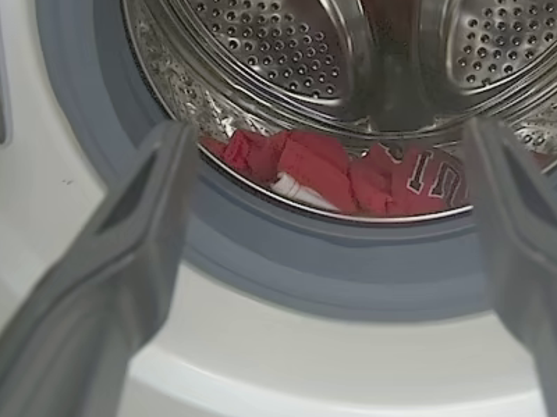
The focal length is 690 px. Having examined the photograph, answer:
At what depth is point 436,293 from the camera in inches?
15.75

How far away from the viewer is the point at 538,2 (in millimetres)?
670

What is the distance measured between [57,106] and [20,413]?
1.047ft

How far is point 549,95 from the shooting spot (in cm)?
67.8

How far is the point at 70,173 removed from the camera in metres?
0.391

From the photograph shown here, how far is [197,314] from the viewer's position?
43.7 cm

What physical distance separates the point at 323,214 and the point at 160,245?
0.394 metres

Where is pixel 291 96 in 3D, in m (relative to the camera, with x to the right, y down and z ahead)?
(0.014, -0.125, 0.769)

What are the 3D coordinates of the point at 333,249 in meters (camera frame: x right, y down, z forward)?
(0.034, 0.026, 0.439)

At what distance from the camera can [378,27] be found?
0.707 meters

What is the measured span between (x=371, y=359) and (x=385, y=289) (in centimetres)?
5.6

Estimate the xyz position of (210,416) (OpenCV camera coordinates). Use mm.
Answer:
(-41, 127, 456)

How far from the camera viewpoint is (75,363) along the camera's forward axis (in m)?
0.078

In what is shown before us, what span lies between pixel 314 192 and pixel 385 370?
14.9cm

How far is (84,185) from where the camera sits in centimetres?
39.4

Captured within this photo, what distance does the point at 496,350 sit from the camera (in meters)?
0.422
